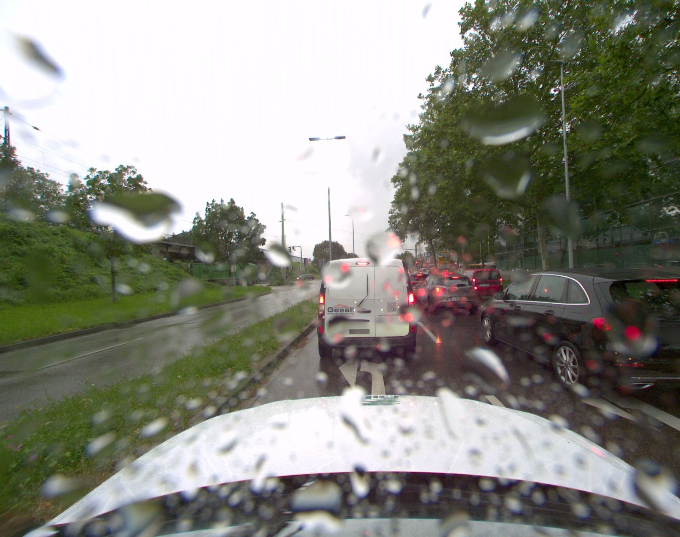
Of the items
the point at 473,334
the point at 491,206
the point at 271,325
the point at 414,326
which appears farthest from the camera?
the point at 491,206

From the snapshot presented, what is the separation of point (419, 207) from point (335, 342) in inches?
1079

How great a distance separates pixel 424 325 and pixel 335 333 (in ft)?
4.91

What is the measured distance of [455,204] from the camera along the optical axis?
18.5m

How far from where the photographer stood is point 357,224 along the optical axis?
18.5 feet

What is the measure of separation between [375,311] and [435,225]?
111ft

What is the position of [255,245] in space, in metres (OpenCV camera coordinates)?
(-8.19, -2.19, 33.07)

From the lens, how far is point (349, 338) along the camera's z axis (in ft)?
18.2

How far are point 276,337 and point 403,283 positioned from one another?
3.10m

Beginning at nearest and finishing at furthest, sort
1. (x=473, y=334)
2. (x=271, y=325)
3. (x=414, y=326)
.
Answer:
(x=414, y=326), (x=271, y=325), (x=473, y=334)

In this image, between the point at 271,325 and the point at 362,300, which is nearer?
the point at 362,300

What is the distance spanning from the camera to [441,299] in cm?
1117

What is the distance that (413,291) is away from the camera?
5.52m

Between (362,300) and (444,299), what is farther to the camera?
(444,299)

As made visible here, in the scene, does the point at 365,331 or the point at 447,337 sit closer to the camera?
the point at 365,331

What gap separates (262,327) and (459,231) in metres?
23.7

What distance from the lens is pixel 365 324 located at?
5508mm

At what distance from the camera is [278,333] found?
25.0 feet

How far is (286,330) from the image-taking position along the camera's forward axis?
7727 millimetres

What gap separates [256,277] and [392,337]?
171 ft

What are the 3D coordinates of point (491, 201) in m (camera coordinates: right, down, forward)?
(9.44, -4.12, 20.15)

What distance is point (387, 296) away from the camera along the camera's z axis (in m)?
5.55

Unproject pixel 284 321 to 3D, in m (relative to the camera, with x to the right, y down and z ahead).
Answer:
(-1.43, 1.35, 8.70)
